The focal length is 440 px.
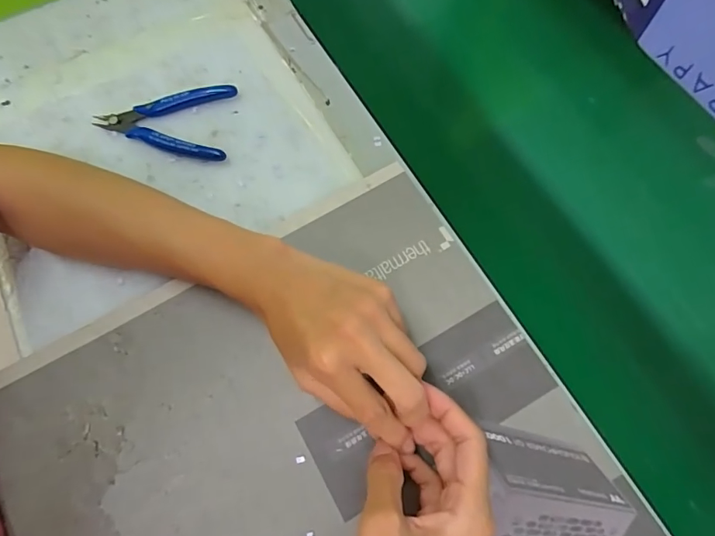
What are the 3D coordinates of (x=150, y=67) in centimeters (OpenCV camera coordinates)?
(-19.4, -18.8, 41.1)

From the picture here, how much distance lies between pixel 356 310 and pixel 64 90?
0.368 metres

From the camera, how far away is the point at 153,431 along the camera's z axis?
12.00 inches

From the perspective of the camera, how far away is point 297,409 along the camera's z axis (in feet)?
1.007

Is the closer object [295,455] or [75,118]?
[295,455]

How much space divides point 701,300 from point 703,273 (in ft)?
0.081

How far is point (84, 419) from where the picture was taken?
0.311 m

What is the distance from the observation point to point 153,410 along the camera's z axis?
31.0cm

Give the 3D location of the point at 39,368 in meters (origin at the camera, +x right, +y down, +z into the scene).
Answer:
(-0.232, 0.073, 0.322)

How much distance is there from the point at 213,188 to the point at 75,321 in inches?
5.76

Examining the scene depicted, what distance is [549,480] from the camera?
0.285 m

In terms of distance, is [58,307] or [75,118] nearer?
[58,307]

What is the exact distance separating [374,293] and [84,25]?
41.9cm

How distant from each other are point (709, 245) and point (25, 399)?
54.9 cm

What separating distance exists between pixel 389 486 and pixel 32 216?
0.301 metres

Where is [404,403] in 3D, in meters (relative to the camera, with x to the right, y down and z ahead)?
(0.025, 0.074, 0.239)

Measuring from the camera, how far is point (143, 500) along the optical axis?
11.36 inches

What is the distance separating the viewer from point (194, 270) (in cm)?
29.9

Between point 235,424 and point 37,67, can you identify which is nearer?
point 235,424

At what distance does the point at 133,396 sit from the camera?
31.7cm

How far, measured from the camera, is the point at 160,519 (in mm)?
285

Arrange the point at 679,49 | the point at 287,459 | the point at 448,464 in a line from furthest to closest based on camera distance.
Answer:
the point at 287,459, the point at 448,464, the point at 679,49

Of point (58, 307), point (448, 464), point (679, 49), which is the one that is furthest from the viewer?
point (58, 307)
